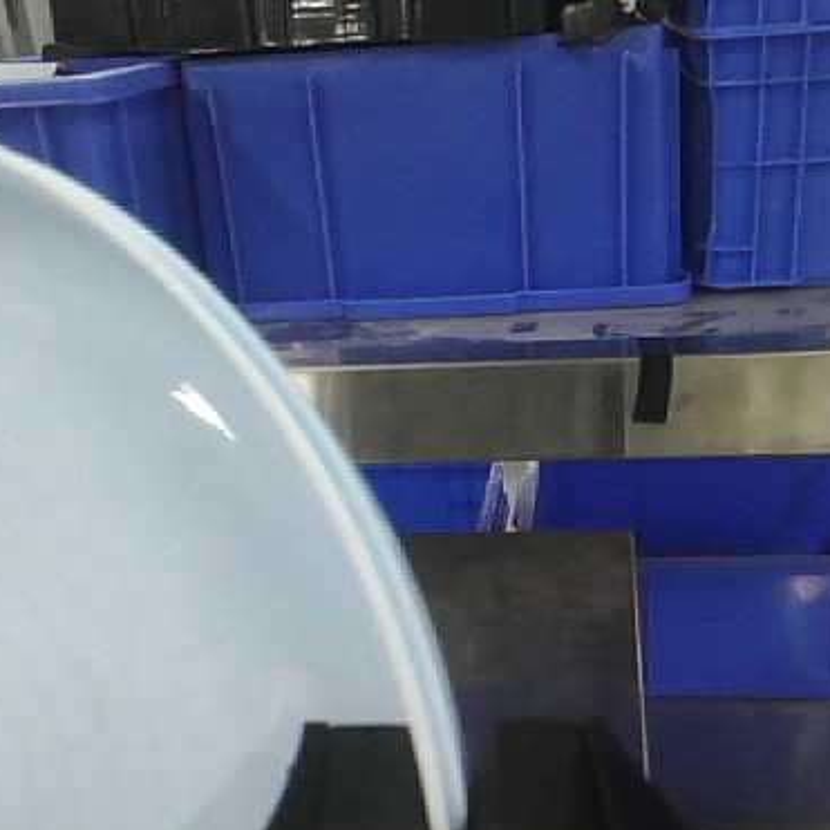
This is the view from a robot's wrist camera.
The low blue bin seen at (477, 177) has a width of 169 mm.
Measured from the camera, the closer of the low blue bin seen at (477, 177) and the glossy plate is the glossy plate.
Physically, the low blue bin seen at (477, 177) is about 320 mm in length.
